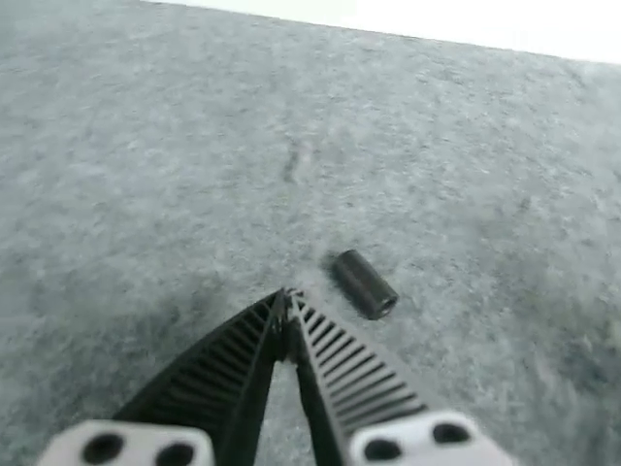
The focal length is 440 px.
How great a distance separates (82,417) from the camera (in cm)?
18.1

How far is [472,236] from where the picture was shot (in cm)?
25.0

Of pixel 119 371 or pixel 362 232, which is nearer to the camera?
pixel 119 371

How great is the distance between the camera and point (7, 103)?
32.7 cm

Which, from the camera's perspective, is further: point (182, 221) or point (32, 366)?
point (182, 221)

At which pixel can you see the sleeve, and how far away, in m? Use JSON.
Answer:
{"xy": [365, 283], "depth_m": 0.211}

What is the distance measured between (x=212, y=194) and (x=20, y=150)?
13.7 centimetres

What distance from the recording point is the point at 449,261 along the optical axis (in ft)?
0.780

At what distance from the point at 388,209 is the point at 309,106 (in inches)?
4.61

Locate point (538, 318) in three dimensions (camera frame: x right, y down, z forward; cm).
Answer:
(11.2, 4.2, 21.5)

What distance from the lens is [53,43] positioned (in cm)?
38.6

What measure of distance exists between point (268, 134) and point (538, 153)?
0.186m

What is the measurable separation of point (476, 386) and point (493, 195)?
127 mm

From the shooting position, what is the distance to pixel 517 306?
22.0 centimetres

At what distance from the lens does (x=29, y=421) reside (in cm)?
18.0

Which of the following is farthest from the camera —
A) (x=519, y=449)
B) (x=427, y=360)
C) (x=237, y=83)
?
(x=237, y=83)

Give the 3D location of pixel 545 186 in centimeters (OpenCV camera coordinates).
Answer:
(14.9, -2.9, 27.9)

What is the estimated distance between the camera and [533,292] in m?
0.226
